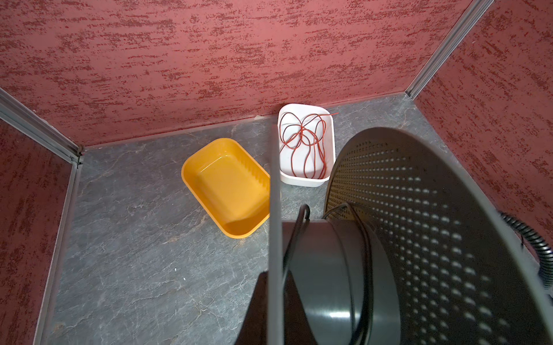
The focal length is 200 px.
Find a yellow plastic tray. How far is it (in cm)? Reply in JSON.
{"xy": [227, 181], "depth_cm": 54.2}
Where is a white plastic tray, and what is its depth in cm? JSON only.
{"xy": [302, 110], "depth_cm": 61.3}
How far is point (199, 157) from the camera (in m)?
0.518
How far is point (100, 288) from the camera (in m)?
0.416
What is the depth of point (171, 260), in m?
0.448
